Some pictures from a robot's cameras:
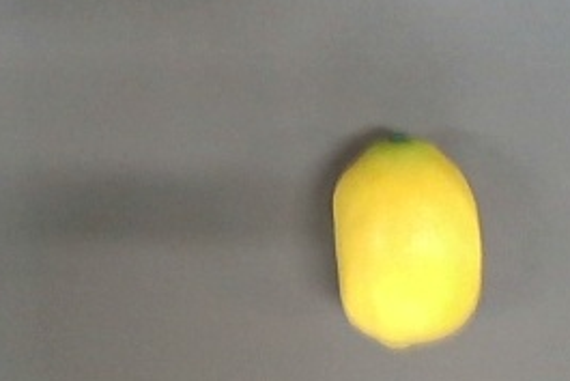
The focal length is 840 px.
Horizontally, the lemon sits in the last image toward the right.
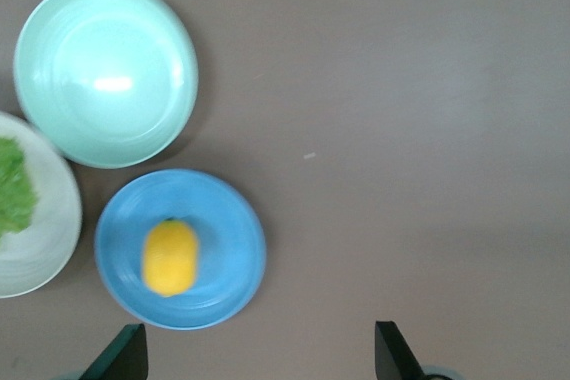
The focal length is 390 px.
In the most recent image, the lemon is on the left.
